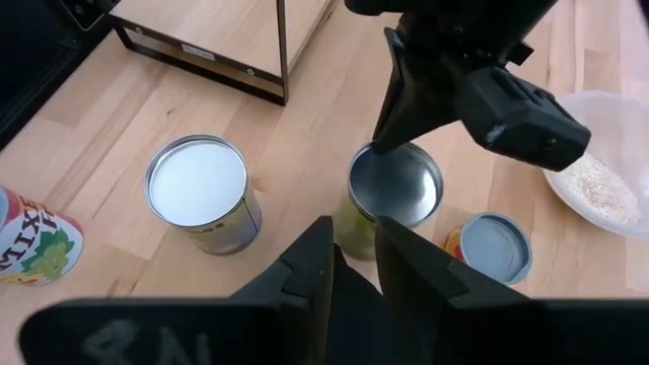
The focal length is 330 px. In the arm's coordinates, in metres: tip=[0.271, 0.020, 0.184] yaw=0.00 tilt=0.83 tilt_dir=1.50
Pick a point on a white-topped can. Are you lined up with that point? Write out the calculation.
White-topped can: pixel (198, 193)
Going straight down, the gripper lands at: (318, 306)
Gap right in the image ≈ -0.086 m
Gap up in the image ≈ 0.060 m
Image right, in the arm's axes = (cos(yaw), sin(yaw)) = (cos(0.00), sin(0.00)) = (1.000, 0.000)
Image up, in the arm's axes = (-sin(yaw), cos(yaw)) = (0.000, 1.000)
Move = gap right × image right + gap up × image up = -0.086 × (1.000, 0.000) + 0.060 × (0.000, 1.000) = (-0.086, 0.060) m
New position = tip + move = (0.271, 0.020) + (-0.086, 0.060) = (0.185, 0.080) m
Distance to move = √((-0.086)² + 0.060²) = 0.105 m
Lined up (within 0.02 m)? 0.105 ≥ 0.02, so no
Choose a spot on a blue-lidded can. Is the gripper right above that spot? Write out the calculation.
Blue-lidded can: pixel (489, 246)
Going straight down, the gripper lands at: (318, 306)
Gap right in the image ≈ 0.149 m
Gap up in the image ≈ 0.048 m
Image right, in the arm's axes = (cos(yaw), sin(yaw)) = (cos(0.00), sin(0.00)) = (1.000, 0.000)
Image up, in the arm's axes = (-sin(yaw), cos(yaw)) = (0.000, 1.000)
Move = gap right × image right + gap up × image up = 0.149 × (1.000, 0.000) + 0.048 × (0.000, 1.000) = (0.149, 0.048) m
New position = tip + move = (0.271, 0.020) + (0.149, 0.048) = (0.420, 0.068) m
Distance to move = √(0.149² + 0.048²) = 0.157 m
Lined up (within 0.02 m)? 0.157 ≥ 0.02, so no
